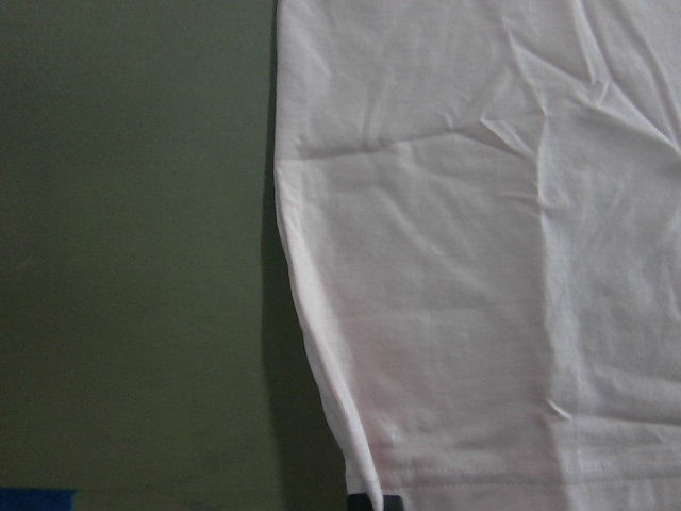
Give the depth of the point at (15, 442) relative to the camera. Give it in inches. 6.4 in.
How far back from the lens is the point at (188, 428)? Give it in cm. 17.0 cm.
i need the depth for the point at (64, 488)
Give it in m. 0.163 m.
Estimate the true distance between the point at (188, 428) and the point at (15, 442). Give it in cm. 5.6 cm.
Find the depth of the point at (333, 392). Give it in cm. 17.2 cm.
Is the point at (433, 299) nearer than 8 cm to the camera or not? No.
